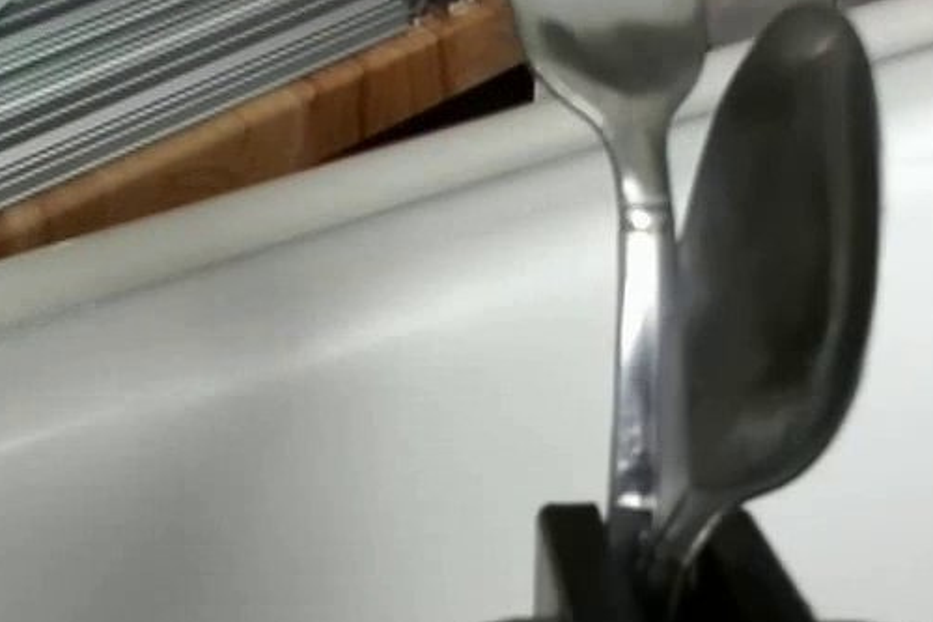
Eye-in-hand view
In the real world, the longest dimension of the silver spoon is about 5 centimeters.
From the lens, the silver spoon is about 15 centimeters away.
